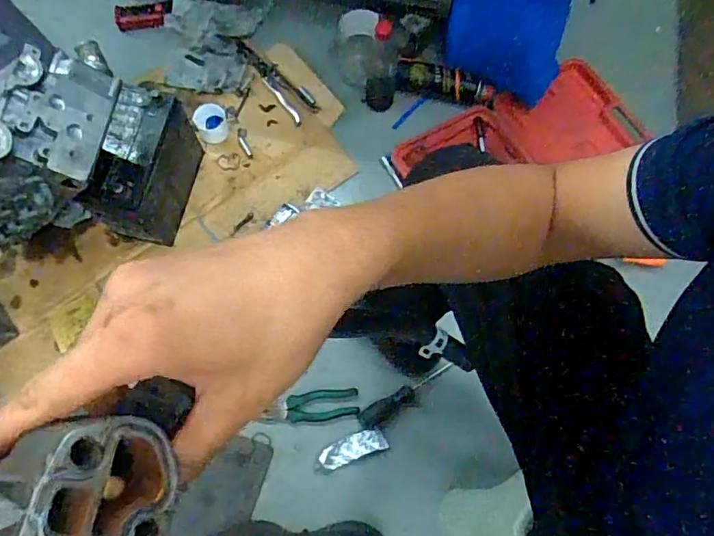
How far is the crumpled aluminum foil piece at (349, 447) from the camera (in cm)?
93.8
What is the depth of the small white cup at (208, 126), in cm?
113.1
